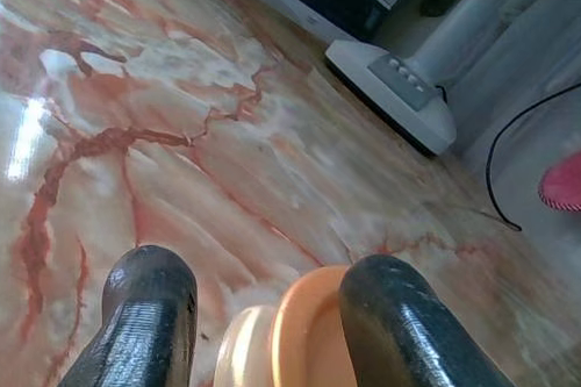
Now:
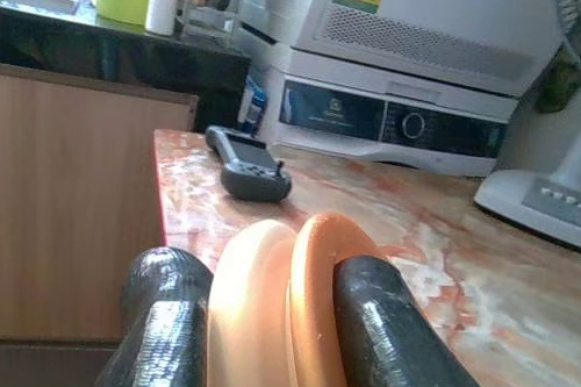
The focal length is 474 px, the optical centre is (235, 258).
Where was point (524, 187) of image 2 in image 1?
[376, 54]
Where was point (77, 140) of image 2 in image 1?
out of view
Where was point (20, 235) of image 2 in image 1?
out of view
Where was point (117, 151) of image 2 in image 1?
out of view
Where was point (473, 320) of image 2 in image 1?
[254, 120]
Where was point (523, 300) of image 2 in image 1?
[323, 135]
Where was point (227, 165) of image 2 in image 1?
out of view
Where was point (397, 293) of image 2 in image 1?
on the gripper
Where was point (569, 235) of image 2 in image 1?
[398, 114]
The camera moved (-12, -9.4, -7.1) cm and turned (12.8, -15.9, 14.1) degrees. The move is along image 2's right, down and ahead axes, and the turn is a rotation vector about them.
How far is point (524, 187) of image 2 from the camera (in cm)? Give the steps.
Same point in image 1: (376, 54)
Lens distortion: small
Corrected for the turn = (376, 54) rotated by (-12.8, 15.9, -14.1) degrees = (471, 110)
Shift in y = 110 − 187 = -77 px
Pixels from centre = 110 − 258 = -148 px
Depth = (focal length × move down − pixels from centre × move ahead) ÷ shift = (474 × (-9.4) − (-148) × (-7.1)) ÷ (-77) = (-4455.6 − 1050.8) ÷ (-77) = -5506.4 ÷ (-77) = 71.5 cm
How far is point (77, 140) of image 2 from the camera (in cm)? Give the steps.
Same point in image 1: out of view, so can't triangulate
Depth ≈ 88.6 cm
